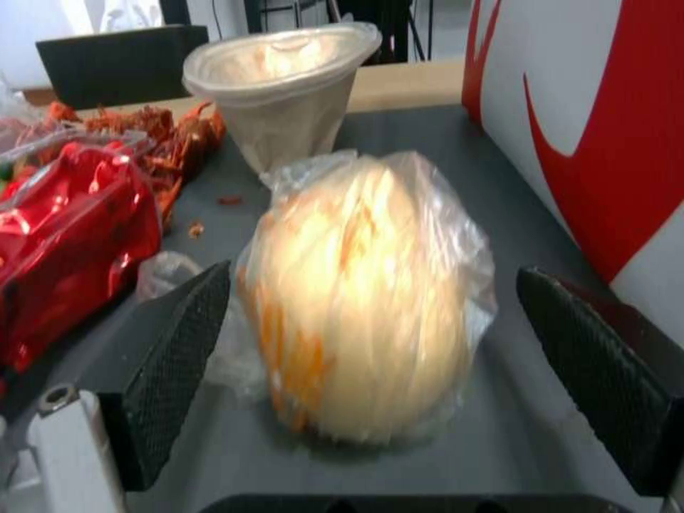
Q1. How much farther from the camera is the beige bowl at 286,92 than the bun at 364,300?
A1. 101 mm

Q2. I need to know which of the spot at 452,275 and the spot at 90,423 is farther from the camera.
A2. The spot at 452,275

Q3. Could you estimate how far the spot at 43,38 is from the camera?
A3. 586 mm

